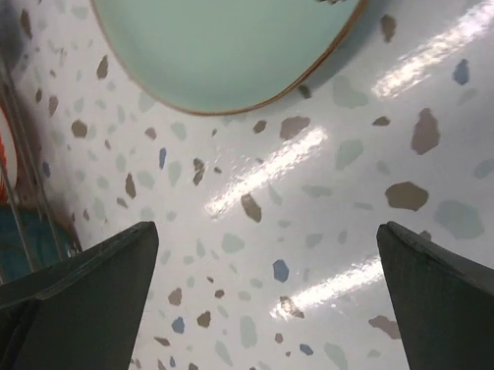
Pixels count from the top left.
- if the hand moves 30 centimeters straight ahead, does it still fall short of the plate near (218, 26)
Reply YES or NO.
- NO
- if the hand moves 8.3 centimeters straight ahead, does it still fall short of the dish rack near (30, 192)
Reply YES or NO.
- YES
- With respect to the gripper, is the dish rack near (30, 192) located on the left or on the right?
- Left
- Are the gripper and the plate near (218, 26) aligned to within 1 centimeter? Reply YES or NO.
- NO
